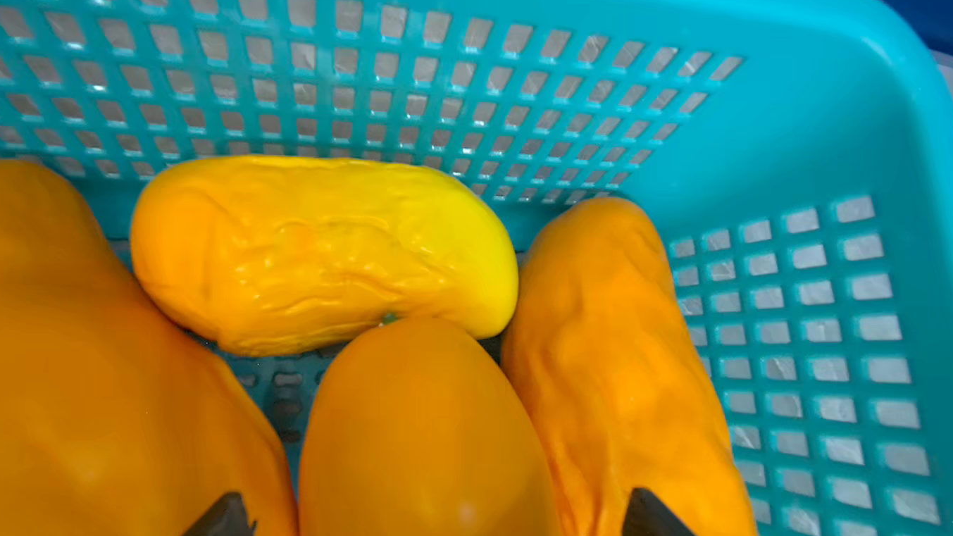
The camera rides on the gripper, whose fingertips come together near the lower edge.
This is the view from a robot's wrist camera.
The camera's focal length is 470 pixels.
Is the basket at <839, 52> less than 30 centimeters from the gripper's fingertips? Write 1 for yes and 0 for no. 1
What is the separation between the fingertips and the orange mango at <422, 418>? The fingertips are 0.8 inches from the orange mango at <422, 418>.
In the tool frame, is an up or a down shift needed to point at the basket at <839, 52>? To aim directly at the basket at <839, 52>, the end effector must shift, in its own frame, up.
